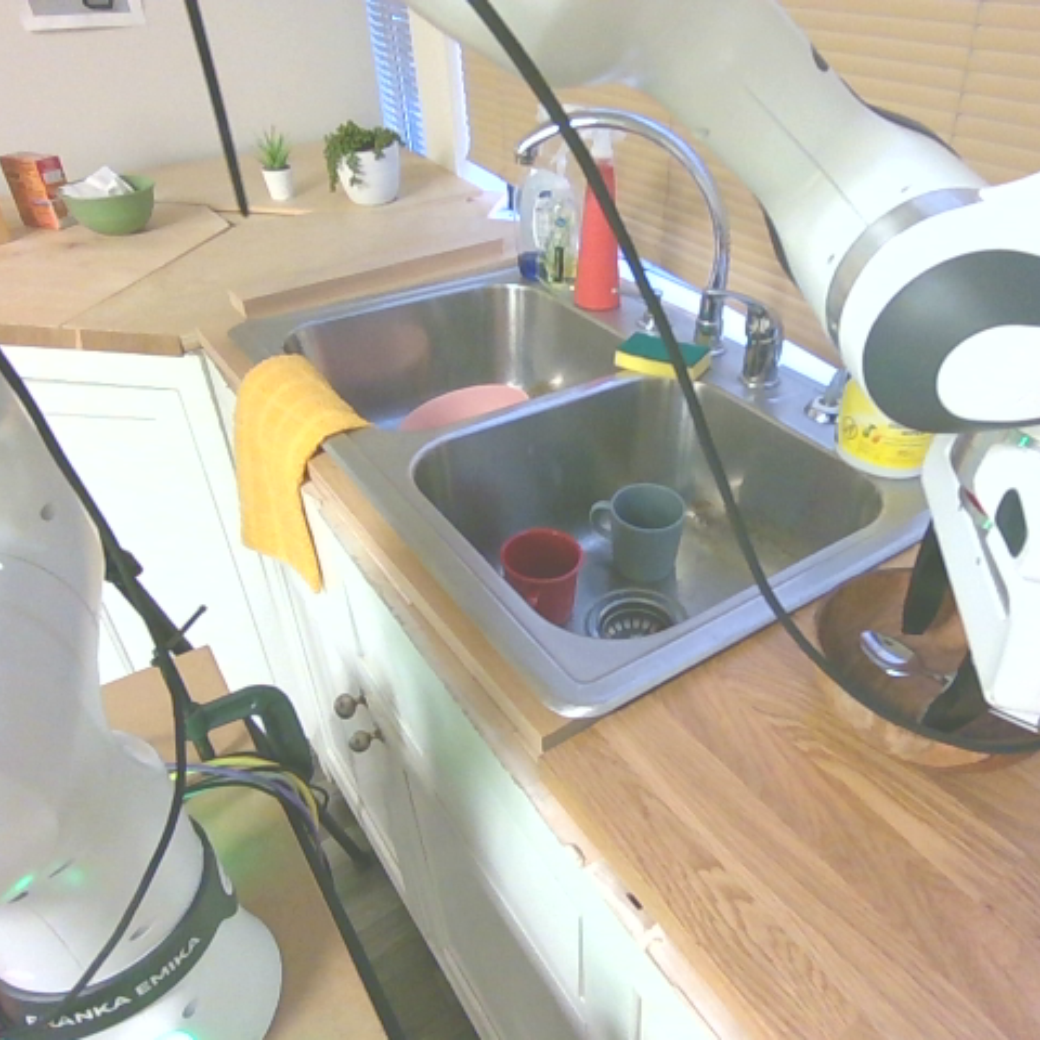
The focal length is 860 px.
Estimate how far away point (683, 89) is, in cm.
36.5
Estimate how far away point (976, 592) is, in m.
0.46
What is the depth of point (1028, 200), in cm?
33.3
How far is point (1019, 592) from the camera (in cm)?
39.8
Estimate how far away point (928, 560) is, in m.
0.56
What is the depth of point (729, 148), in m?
0.39
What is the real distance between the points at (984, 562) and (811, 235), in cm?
19.7
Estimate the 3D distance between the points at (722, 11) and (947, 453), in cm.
30.2
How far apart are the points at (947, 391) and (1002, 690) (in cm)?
16.3
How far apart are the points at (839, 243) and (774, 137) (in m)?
0.06
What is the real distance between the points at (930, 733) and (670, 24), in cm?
42.2
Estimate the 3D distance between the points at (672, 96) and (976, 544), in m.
0.28
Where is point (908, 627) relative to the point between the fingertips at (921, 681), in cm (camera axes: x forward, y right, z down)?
2.4, 0.0, -3.3
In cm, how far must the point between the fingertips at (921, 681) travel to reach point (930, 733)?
5.1
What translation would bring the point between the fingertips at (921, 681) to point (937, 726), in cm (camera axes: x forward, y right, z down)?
-5.1, -1.1, 1.8
